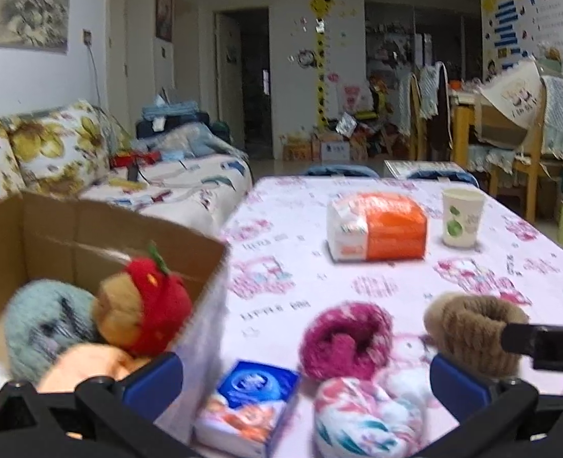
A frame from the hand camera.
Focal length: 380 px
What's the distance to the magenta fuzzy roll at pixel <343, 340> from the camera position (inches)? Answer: Around 9.9 in.
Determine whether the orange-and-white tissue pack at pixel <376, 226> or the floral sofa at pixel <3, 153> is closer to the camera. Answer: Pretty sure it's the orange-and-white tissue pack.
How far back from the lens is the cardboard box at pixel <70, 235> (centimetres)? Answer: The depth is 28.2 cm.
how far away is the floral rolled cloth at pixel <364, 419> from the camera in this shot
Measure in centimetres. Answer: I'd estimate 18.0 cm.
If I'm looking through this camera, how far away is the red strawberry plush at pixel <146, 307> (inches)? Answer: Its depth is about 8.0 in.
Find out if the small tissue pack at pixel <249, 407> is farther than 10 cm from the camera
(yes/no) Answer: yes
